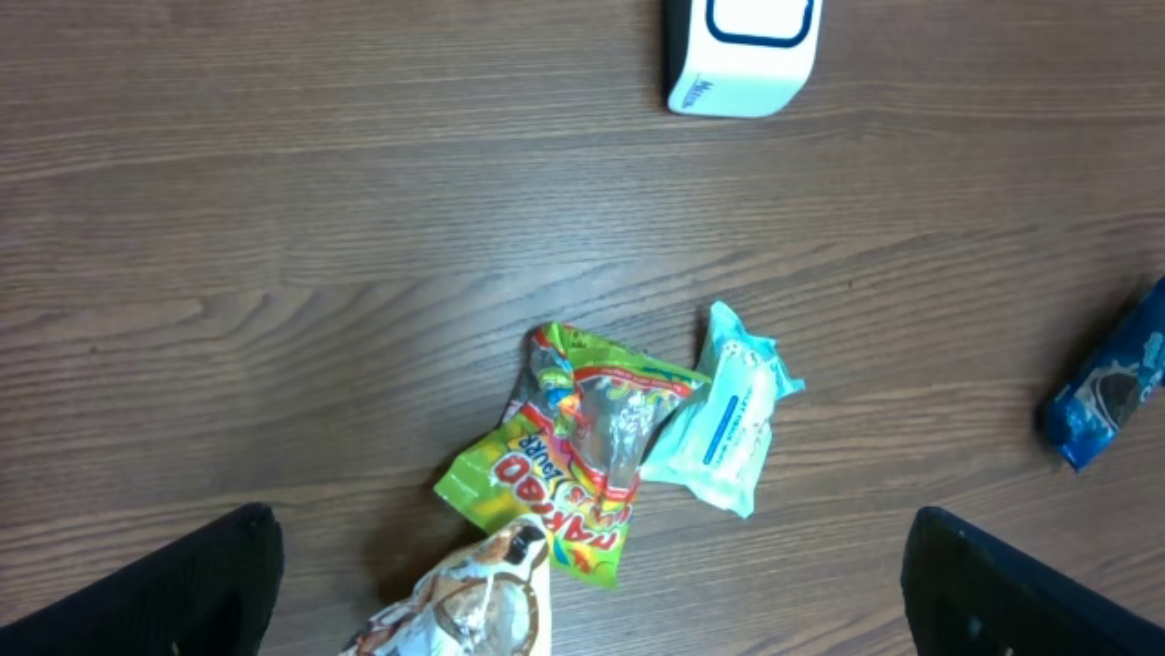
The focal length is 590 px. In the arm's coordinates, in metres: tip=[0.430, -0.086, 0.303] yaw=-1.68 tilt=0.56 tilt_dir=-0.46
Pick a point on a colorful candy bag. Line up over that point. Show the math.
Colorful candy bag: at (552, 465)
Spot straight below the gripper: (486, 408)
Offset right in the image: about 0.039 m
Offset up in the image: about -0.033 m
Image right, in the arm's axes = (cos(yaw), sin(yaw)) = (cos(-1.68), sin(-1.68)) = (-0.109, -0.994)
Image up, in the arm's axes = (-sin(yaw), cos(yaw)) = (0.994, -0.109)
Move = offset right * image right + offset up * image up = 0.039 * (-0.109, -0.994) + (-0.033) * (0.994, -0.109) = (-0.037, -0.035) m
Target = tip + move = (0.430, -0.086) + (-0.037, -0.035) = (0.393, -0.121) m
Distance to move = sqrt((-0.037)^2 + (-0.035)^2) = 0.051 m
Already lined up (within 0.02 m)? 0.051 >= 0.02, so no
